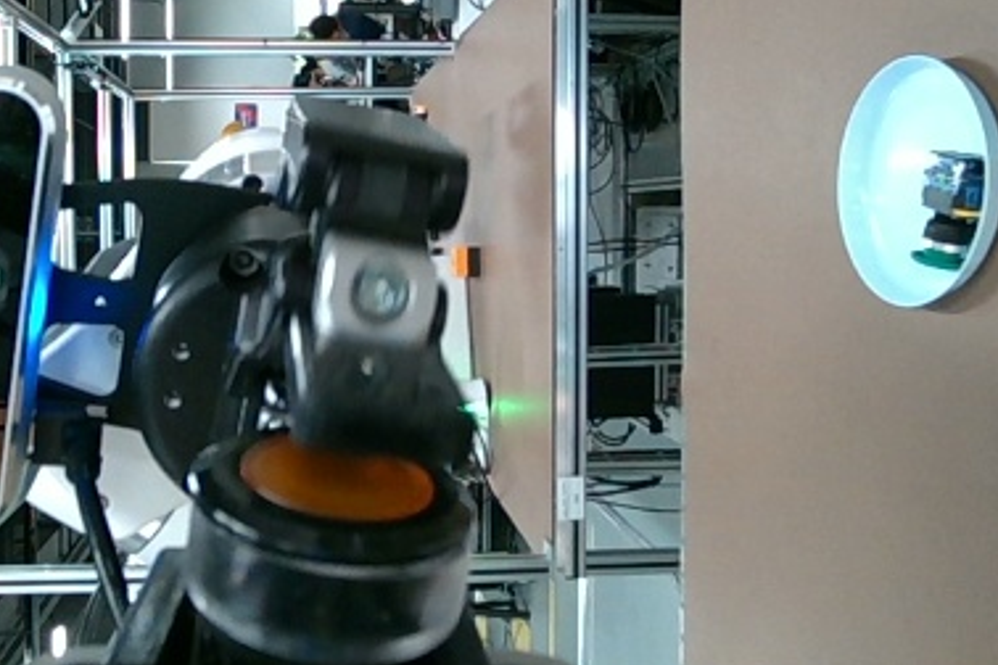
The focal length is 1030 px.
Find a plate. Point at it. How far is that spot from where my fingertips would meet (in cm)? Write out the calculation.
Where the fingertips would meet: pixel (314, 613), depth ≈ 16.4 cm
Plate: pixel (917, 112), depth ≈ 75.4 cm
Forward = object depth - fingertip depth = 75.4 - 16.4 = 59.0 cm
Right of the fingertips ≈ 40.9 cm
Down from the fingertips ≈ -15.6 cm
Straight-line distance = √(forward² + right² + down²) = √(59.0² + 40.9² + (-15.6)²) = 73.5 cm
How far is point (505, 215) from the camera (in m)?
2.344
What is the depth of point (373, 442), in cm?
13.5
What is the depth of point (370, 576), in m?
0.120
